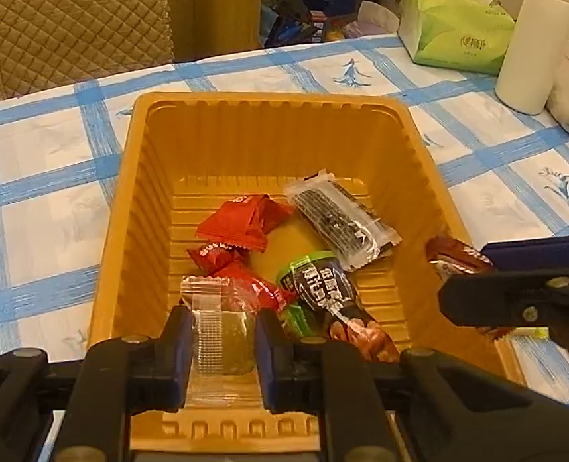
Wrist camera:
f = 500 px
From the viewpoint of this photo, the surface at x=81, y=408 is 73 mm away.
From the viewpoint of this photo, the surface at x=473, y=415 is 73 mm away.
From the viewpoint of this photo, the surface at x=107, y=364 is 90 mm away.
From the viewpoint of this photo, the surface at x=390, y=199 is 370 mm away.
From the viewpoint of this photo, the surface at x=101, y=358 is 93 mm away.
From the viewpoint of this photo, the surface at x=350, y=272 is 347 mm away.
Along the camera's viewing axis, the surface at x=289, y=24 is 1063 mm out.
